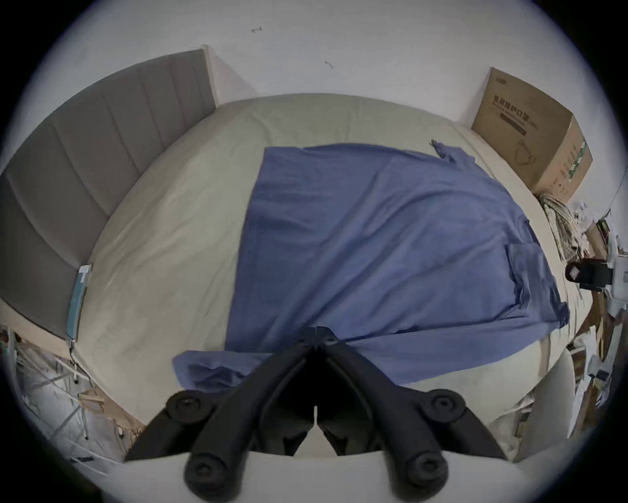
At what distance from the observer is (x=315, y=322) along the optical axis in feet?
0.566

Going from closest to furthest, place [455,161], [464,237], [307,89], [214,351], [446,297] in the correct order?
[214,351], [446,297], [464,237], [455,161], [307,89]

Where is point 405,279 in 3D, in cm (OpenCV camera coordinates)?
(10.7, 3.1, 20.1)

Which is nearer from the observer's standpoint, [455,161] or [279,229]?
[279,229]

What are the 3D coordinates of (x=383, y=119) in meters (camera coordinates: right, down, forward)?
(0.229, -0.441, 0.489)

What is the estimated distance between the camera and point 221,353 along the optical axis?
0.146m

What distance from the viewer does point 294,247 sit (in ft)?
0.722

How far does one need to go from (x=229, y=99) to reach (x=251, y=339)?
3.642 ft

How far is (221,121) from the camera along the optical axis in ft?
1.642

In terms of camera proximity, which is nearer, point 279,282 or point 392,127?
point 279,282

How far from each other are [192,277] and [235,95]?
101.4cm

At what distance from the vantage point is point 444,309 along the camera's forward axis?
7.05 inches

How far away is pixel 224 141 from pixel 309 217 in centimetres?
35.9

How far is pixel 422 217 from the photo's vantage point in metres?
0.245

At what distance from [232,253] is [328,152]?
0.269 metres

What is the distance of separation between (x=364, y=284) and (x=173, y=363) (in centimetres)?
22.8

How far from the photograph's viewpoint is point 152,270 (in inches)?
7.85

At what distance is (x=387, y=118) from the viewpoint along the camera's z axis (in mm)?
501

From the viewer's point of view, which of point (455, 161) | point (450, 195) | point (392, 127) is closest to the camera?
point (450, 195)

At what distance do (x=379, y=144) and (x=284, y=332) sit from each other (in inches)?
17.00

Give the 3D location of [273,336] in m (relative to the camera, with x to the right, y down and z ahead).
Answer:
(-0.039, 0.081, 0.165)

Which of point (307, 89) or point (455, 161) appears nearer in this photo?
point (455, 161)

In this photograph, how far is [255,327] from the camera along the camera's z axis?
17.0 centimetres
